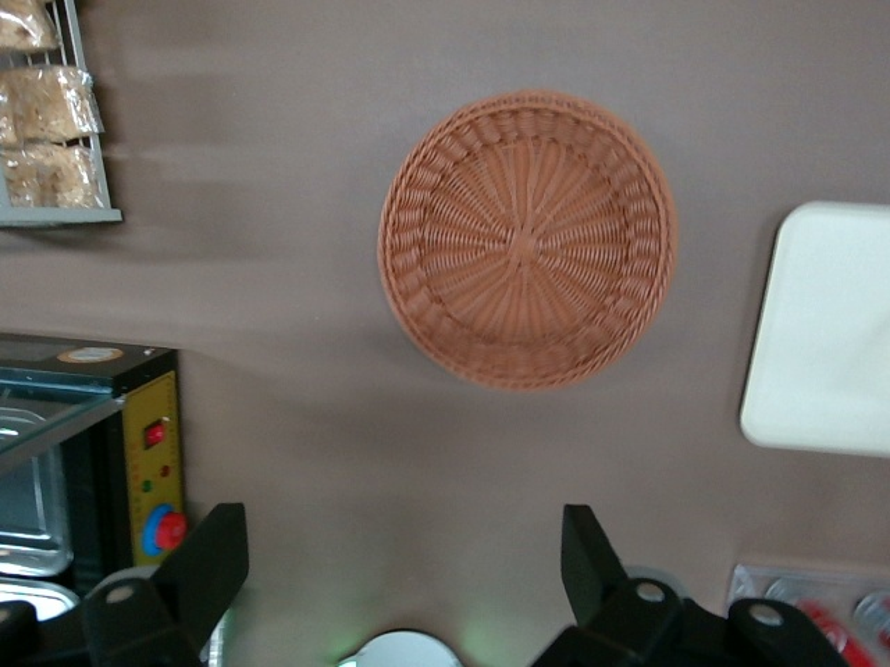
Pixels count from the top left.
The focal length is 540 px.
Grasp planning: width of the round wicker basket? around 11.4 in
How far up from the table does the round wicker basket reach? around 2.2 in
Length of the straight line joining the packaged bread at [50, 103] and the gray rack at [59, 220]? around 5.0 in
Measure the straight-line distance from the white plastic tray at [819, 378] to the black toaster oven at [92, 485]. around 30.4 in
